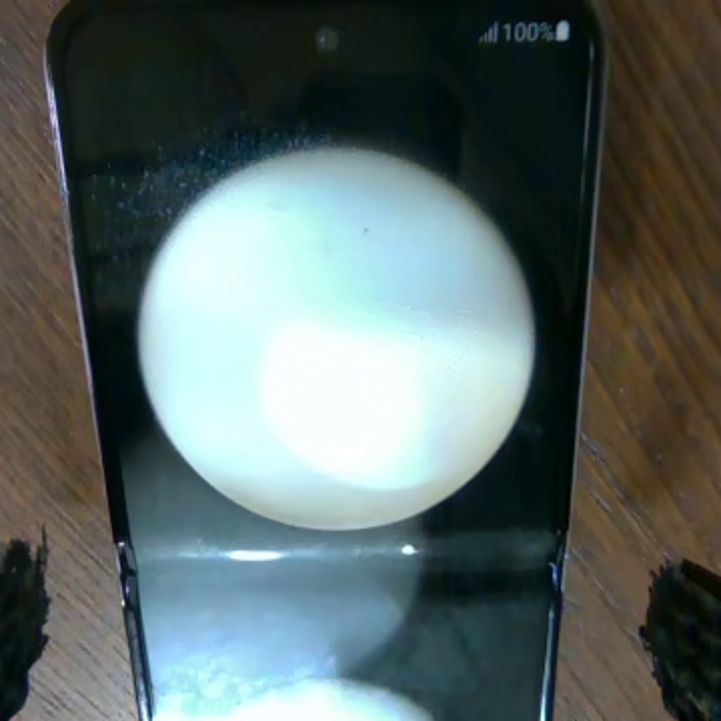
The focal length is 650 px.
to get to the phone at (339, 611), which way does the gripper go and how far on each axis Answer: To get to the phone: 0.3 cm to the left, 1.4 cm down and 1.0 cm forward.
